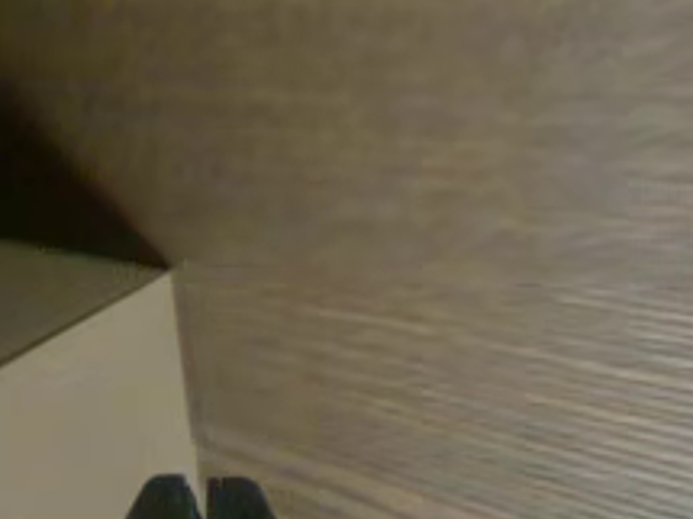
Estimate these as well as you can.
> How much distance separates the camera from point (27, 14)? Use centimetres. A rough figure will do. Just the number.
25
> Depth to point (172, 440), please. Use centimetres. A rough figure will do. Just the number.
26
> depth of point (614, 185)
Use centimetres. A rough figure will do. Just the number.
19
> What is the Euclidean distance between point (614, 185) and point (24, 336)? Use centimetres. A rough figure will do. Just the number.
12
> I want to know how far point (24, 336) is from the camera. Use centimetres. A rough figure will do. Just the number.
22
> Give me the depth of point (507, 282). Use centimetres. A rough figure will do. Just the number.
21
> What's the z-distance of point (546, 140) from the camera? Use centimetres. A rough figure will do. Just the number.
19
